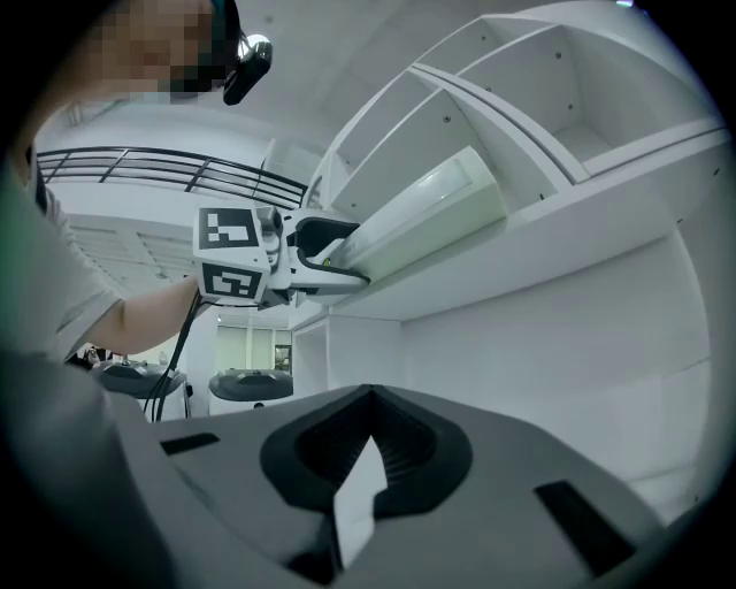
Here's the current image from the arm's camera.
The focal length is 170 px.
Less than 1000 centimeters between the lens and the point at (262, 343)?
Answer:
Yes.
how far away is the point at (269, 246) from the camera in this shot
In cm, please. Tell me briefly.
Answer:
The camera sees the point at (269, 246) at a depth of 16 centimeters.
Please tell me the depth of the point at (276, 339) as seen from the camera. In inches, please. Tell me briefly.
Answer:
Relative to the camera, the point at (276, 339) sits at a depth of 241 inches.
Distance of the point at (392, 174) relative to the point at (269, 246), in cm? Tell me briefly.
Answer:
Going straight from the point at (269, 246) to the point at (392, 174) covers 36 centimeters.
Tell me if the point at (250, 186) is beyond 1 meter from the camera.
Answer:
Yes.
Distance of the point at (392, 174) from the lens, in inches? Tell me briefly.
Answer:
The range from the camera to the point at (392, 174) is 15 inches.
